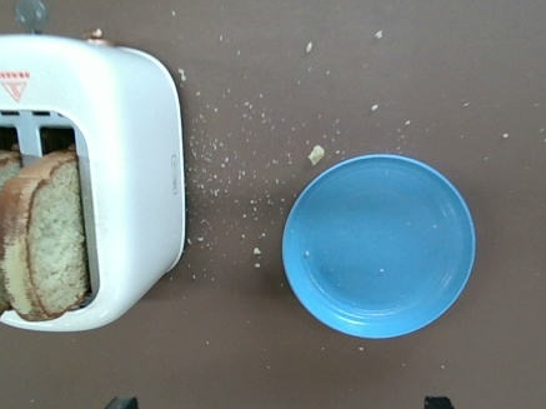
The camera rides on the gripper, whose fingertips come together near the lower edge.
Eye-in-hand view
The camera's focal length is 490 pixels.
- How far in front of the tool tip does the blue plate at (380, 238) sit along the approach axis, ignoring sideways offset (metres)? Round it.
- Approximately 0.35m.
- how far is the toaster at (36, 94) away from the gripper tips
In metres, please. Round it.
- About 0.29m from the toaster at (36, 94).
- Which way and how far, horizontally and vertically, to line the fingers up with the blue plate at (380, 238) (metres)? Round it.
- Needs 0.08m right and 0.02m up to point at the blue plate at (380, 238).
